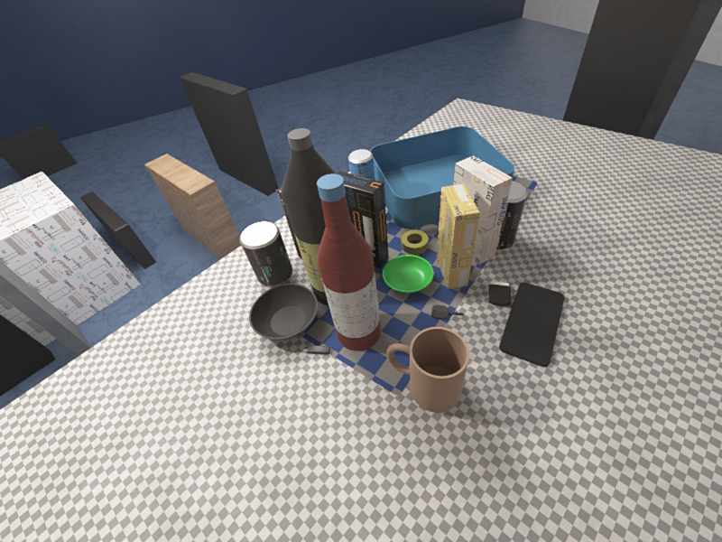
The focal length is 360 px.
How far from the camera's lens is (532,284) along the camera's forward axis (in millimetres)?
652

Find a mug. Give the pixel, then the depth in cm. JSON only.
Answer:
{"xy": [437, 360], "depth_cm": 54.7}

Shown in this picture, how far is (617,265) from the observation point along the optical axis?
26.03 inches

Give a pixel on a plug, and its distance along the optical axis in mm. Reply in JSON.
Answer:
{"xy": [317, 350], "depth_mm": 595}

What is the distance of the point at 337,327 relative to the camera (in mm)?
565

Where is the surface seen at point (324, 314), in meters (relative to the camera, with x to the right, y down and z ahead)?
(-0.066, 0.080, 0.653)

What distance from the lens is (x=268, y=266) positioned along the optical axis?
26.45 inches

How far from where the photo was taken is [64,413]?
22.59 inches

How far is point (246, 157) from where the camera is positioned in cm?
206.3

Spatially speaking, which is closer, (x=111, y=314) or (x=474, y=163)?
(x=474, y=163)

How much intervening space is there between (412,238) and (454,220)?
0.21 meters

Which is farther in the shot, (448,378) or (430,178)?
(430,178)

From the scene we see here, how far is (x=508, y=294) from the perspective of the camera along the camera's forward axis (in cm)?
62.6

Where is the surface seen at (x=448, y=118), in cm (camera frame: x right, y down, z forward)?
(27.6, -47.7, 112.8)

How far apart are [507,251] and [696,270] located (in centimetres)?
31.3

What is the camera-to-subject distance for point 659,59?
0.99 meters

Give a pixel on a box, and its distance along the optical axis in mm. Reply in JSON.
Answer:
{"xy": [487, 200], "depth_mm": 594}

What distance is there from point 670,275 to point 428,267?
421mm

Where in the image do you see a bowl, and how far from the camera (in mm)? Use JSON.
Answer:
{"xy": [408, 274], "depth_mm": 694}

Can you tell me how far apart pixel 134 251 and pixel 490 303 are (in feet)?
5.79

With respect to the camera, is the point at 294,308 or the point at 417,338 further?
the point at 294,308
